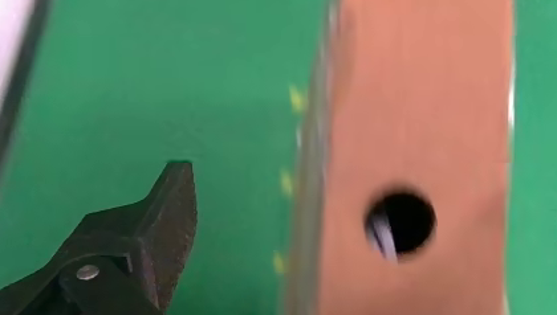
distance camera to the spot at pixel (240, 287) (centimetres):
40.0
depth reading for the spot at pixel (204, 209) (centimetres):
40.9
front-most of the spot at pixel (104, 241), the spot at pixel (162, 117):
spot at pixel (104, 241)
